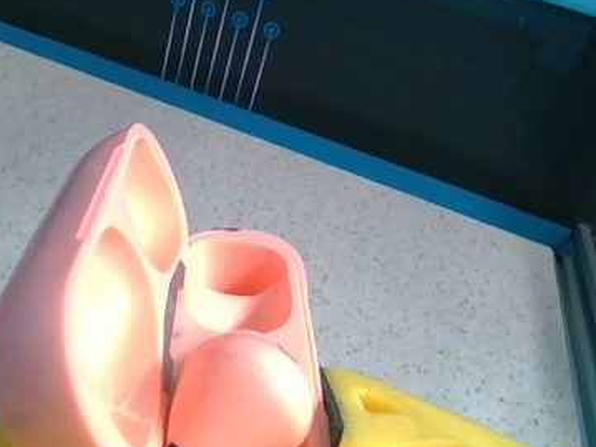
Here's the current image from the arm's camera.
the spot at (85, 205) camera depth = 69 millimetres
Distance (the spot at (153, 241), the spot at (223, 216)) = 447 millimetres
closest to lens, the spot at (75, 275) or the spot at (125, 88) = the spot at (75, 275)
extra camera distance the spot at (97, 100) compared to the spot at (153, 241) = 542 millimetres
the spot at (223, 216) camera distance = 536 millimetres
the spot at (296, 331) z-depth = 85 millimetres
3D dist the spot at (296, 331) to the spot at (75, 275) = 34 millimetres
